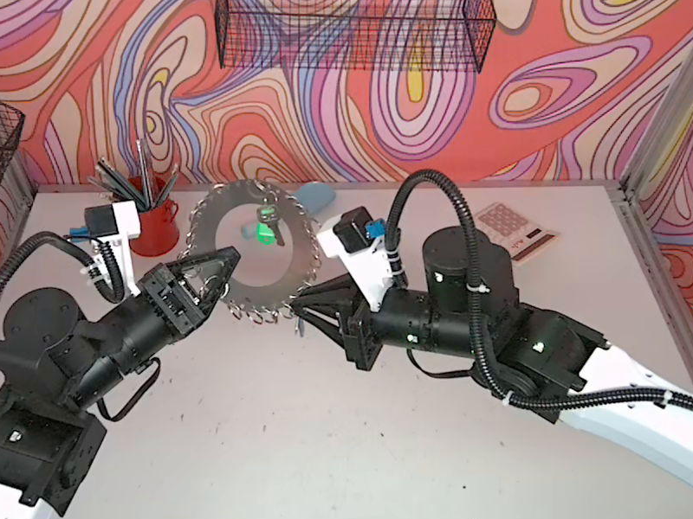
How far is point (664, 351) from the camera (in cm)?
103.0
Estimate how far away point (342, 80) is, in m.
1.12
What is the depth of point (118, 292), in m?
0.55
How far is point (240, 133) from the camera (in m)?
1.19
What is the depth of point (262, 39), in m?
1.06
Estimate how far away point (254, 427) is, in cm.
92.2
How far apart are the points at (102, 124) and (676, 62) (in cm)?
101.9
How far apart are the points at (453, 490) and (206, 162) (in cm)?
74.2
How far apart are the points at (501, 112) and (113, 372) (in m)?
0.89
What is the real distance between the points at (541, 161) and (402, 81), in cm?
35.1
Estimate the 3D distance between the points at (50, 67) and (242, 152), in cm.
36.4
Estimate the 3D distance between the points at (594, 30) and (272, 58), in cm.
53.7
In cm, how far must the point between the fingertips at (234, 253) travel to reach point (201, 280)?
4.4
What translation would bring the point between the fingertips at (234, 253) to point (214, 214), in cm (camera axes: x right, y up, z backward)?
-2.2, 4.0, -1.2
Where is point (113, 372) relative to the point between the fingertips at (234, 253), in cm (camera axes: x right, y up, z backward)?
-9.6, -10.4, 8.1
